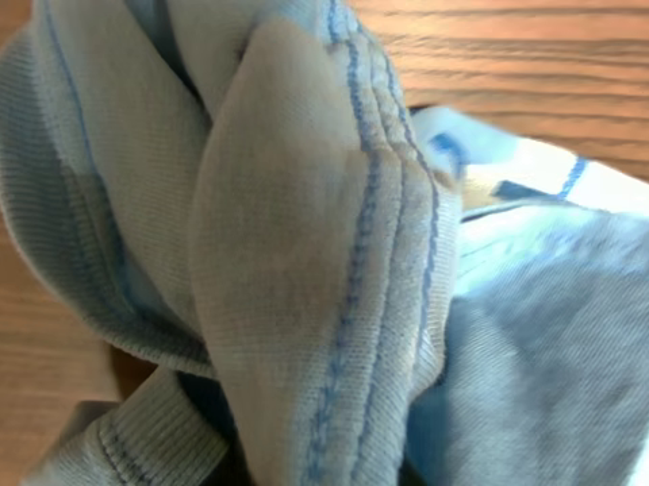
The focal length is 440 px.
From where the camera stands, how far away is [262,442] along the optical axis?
6.6cm

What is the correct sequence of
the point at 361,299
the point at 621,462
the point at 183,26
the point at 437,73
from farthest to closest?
1. the point at 621,462
2. the point at 437,73
3. the point at 183,26
4. the point at 361,299

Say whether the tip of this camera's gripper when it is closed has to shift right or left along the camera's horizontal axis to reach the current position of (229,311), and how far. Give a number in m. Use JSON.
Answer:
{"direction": "left", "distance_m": 0.017}

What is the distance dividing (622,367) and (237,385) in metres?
0.18

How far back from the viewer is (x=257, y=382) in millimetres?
80

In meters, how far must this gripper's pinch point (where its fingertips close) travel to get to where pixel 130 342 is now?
0.07

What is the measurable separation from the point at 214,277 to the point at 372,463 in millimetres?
48

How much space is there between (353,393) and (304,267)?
24 mm

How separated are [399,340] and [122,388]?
0.14 m

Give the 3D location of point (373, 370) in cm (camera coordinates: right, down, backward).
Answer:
(0.8, 2.1, -7.4)

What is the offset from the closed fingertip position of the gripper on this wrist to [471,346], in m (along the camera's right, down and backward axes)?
(0.058, 0.006, -0.074)

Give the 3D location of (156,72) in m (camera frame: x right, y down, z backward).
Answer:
(-0.046, -0.046, -0.119)

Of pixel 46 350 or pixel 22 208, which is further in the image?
pixel 46 350

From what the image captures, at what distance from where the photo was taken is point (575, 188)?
16.4cm

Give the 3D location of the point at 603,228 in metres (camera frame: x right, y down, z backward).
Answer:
(0.109, -0.006, -0.171)

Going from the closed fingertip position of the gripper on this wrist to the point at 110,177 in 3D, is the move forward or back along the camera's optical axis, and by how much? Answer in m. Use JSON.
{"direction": "forward", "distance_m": 0.031}

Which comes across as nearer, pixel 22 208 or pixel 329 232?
pixel 329 232

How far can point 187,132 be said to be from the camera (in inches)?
4.68

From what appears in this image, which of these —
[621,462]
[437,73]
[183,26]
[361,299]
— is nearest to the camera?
[361,299]

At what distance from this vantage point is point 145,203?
0.12 meters

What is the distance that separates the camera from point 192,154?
118mm

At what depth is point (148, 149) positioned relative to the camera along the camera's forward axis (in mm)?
120

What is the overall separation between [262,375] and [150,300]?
0.228 ft

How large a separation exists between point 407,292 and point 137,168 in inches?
3.35

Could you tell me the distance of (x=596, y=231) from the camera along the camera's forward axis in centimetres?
17.1

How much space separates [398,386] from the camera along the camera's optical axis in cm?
7.4
